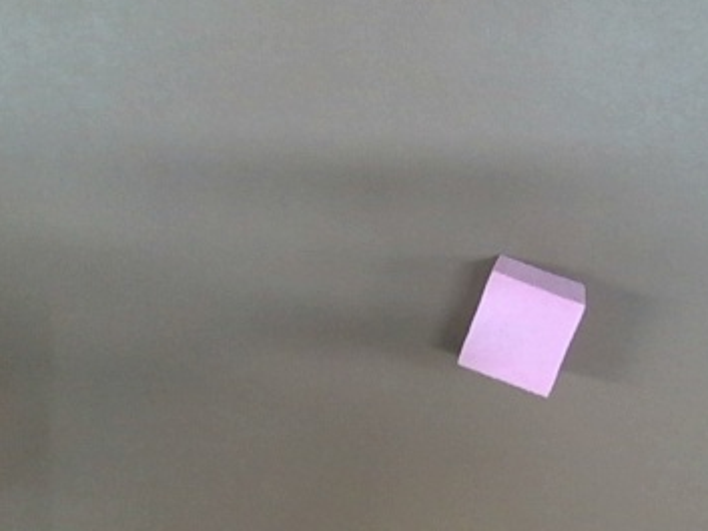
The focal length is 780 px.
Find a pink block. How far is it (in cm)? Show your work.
Position in the image: (528, 317)
Edges: (477, 308), (569, 342)
Size in the image = √((569 - 477)² + (342 - 308)²) = 98 px
Physical size ≈ 5.8 cm
Depth = focal length × physical size / size in the image = 780 × 5.8 / 98 = 46.2 cm
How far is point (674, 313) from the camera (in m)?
0.503
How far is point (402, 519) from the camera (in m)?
0.571
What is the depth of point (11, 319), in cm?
58.5
